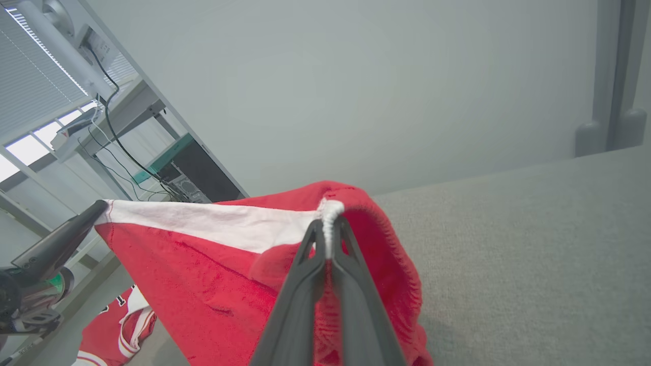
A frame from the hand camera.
### Estimate depth: the spot at x=370, y=172. Roughly is fine.
27 inches

### Of the spot at x=262, y=84 and the spot at x=135, y=324, which is a longer way from the camera?
The spot at x=262, y=84

### Compute the depth of the spot at x=470, y=142 in camera coordinates. Roughly is fine.
22 inches

